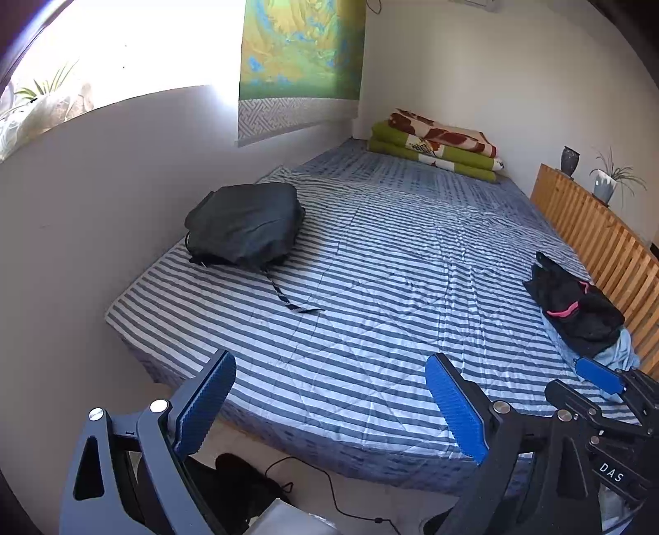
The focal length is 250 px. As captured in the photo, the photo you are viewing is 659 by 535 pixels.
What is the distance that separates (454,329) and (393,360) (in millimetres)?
157

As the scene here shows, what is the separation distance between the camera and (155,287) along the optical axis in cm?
52.6

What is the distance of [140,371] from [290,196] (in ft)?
2.354

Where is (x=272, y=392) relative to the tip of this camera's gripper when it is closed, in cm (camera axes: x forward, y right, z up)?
(23.6, -8.9, -14.6)

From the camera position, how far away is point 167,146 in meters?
0.510

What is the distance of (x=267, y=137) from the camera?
2.768 ft

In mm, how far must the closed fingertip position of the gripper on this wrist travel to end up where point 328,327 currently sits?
343

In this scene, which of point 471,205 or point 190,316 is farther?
point 471,205

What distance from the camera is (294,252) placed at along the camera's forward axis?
2.122 ft

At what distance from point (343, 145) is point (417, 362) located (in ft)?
5.549

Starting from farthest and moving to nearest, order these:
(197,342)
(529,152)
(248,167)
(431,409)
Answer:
(529,152)
(248,167)
(197,342)
(431,409)

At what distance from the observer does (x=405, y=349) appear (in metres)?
0.432

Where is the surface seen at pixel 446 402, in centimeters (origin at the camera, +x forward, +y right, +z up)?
(10.0, 5.5, -5.8)

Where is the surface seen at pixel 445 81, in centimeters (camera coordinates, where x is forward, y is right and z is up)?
(129.8, 86.0, 145.2)

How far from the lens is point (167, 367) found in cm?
39.8

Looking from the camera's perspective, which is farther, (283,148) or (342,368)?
(283,148)

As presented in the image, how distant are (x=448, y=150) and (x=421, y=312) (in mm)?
1413

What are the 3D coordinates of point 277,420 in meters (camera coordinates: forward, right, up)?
(0.334, -0.078, -0.214)

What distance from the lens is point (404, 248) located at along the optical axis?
0.680 metres

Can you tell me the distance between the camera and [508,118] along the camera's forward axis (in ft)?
3.974

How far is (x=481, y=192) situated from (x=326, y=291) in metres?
1.154

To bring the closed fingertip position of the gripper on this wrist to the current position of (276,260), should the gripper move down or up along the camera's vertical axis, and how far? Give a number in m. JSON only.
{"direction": "up", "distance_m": 0.079}

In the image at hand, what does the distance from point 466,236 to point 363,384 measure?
2.089 ft

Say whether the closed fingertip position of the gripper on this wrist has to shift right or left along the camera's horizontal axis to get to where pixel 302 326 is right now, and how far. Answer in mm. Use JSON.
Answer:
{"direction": "left", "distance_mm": 50}

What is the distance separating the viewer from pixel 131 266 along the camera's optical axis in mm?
531

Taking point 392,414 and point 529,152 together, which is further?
point 529,152

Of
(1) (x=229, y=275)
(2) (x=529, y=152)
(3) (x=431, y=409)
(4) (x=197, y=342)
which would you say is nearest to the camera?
(3) (x=431, y=409)
